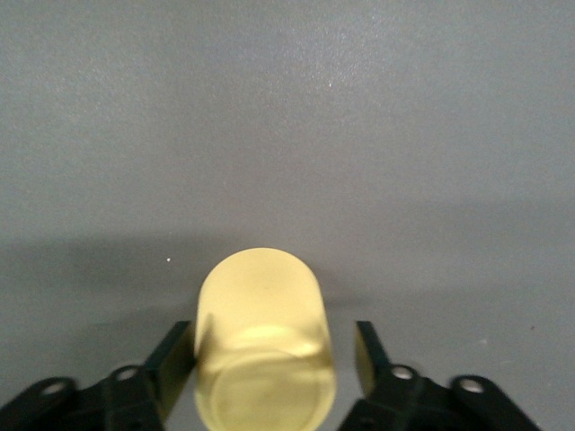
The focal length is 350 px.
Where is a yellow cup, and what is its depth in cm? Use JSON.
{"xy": [262, 345], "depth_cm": 13.4}
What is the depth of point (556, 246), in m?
0.24
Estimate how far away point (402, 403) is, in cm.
9.5
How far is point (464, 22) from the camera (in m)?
0.20
